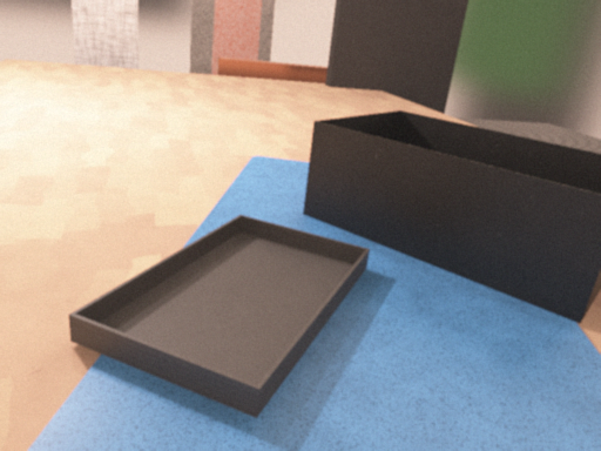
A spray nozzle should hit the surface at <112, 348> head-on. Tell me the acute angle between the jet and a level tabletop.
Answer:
0 deg
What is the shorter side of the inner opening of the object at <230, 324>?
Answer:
11.8 centimetres
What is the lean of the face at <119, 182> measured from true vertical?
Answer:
90 deg
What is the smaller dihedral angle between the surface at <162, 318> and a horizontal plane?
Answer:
0 deg
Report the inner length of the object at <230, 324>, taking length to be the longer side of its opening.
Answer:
19.4 centimetres
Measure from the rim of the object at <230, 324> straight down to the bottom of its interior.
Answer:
1.6 centimetres
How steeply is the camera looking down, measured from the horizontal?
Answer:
22 deg
